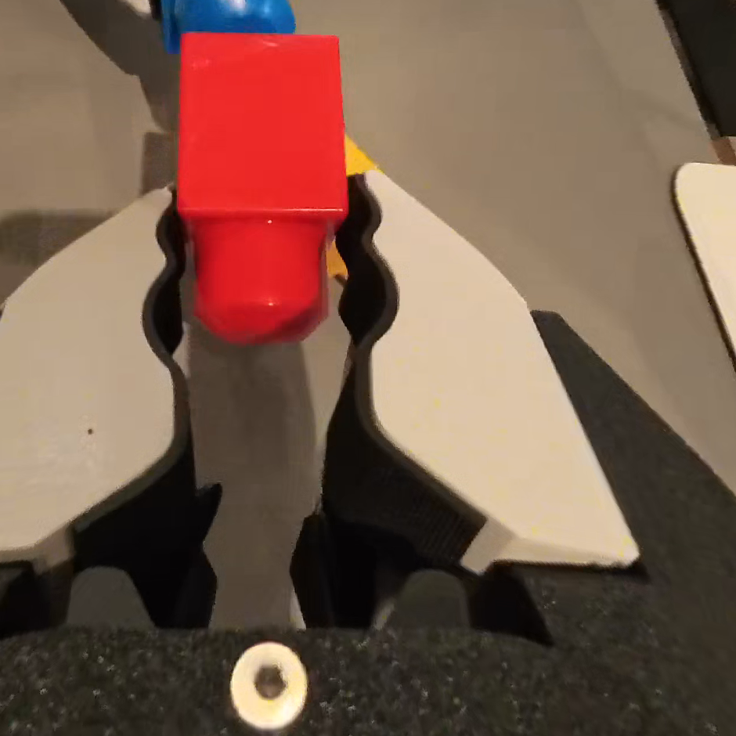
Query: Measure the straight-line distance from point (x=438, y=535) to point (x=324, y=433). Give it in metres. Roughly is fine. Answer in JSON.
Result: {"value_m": 0.14}
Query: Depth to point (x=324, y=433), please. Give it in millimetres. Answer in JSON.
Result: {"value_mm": 213}
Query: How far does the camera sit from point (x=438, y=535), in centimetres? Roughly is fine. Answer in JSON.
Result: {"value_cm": 7}
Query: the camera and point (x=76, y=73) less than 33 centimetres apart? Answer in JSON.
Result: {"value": true}
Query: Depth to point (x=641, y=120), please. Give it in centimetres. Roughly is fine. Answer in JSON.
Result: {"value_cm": 37}
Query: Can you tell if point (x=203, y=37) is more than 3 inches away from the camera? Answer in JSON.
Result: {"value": true}
